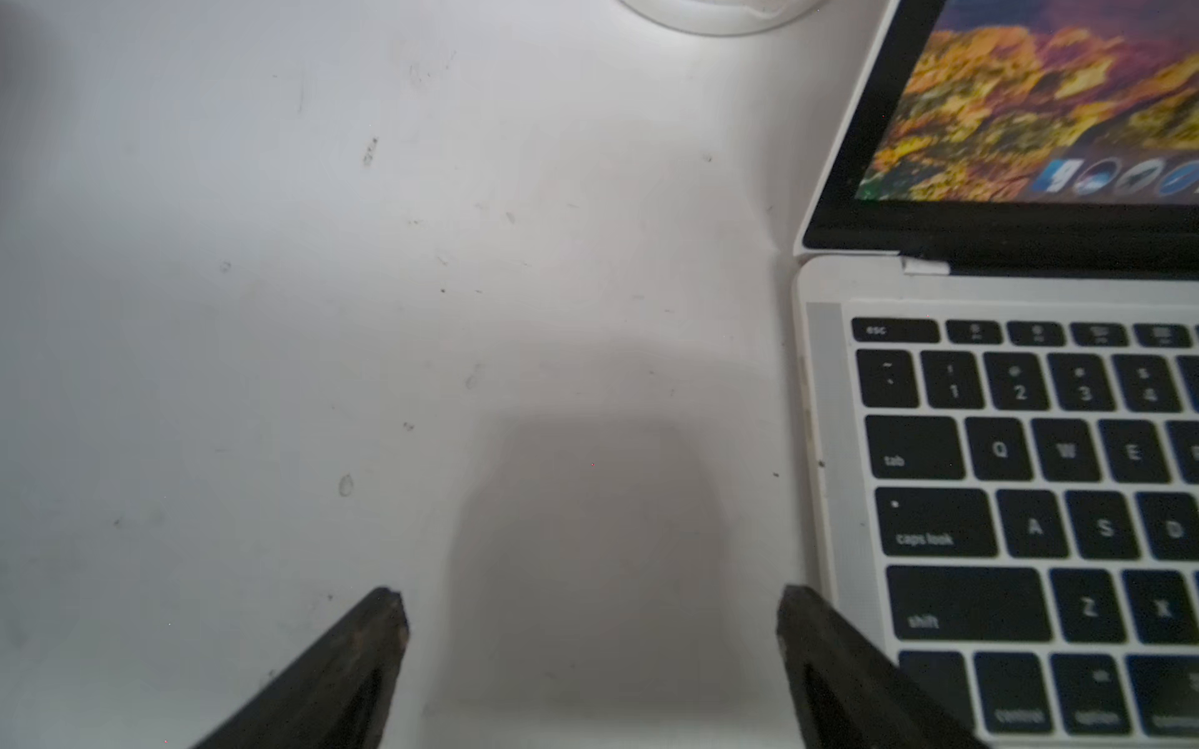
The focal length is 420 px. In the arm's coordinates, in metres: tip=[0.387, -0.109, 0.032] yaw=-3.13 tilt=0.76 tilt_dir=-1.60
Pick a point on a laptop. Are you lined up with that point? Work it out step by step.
Laptop: pixel (996, 289)
Going straight down, the gripper lands at: (590, 582)
Error right in the picture ≈ 0.136 m
Error up in the picture ≈ 0.082 m
Picture right, in the arm's axes = (cos(yaw), sin(yaw)) = (cos(-3.13), sin(-3.13)) = (-1.000, -0.012)
Picture up, in the arm's axes = (-sin(yaw), cos(yaw)) = (0.012, -1.000)
Move = error right × picture right + error up × picture up = 0.136 × (-1.000, -0.012) + 0.082 × (0.012, -1.000) = (-0.135, -0.084) m
Target = tip + move = (0.387, -0.109) + (-0.135, -0.084) = (0.252, -0.193) m
Length of the move = √((-0.135)² + (-0.084)²) = 0.159 m
Lined up (within 0.02 m)? 0.159 ≥ 0.02, so no
